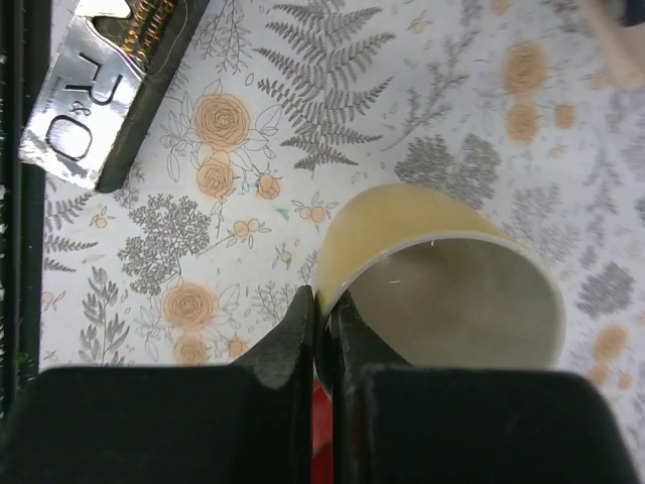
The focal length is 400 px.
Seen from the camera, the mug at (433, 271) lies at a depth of 19 centimetres.
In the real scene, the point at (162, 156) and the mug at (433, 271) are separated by 21 centimetres, point to point.
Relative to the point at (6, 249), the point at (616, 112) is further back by 5 centimetres.
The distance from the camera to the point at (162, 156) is 28 centimetres.
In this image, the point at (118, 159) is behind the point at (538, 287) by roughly 12 centimetres.
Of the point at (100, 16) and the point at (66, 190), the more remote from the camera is the point at (66, 190).
